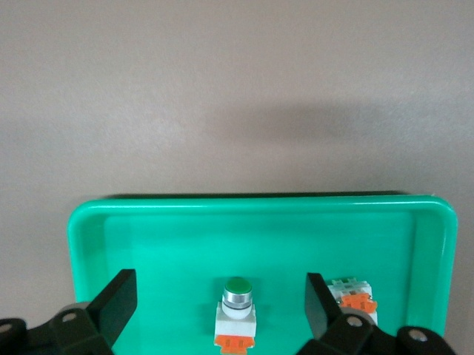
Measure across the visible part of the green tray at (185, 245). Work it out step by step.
True size ≈ 33.2 cm
Edge pixels: (73, 275), (450, 275)
Apparent size = 450 - 73 = 377 px
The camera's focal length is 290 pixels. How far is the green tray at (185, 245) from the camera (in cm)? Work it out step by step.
Distance = focal length · true size / apparent size = 290 · 33.2 / 377 = 25.5 cm
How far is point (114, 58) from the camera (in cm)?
24.0
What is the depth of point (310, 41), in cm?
24.0
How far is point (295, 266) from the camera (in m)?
0.276
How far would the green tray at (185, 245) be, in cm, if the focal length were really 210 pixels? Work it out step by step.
Distance = focal length · true size / apparent size = 210 · 33.2 / 377 = 18.5 cm
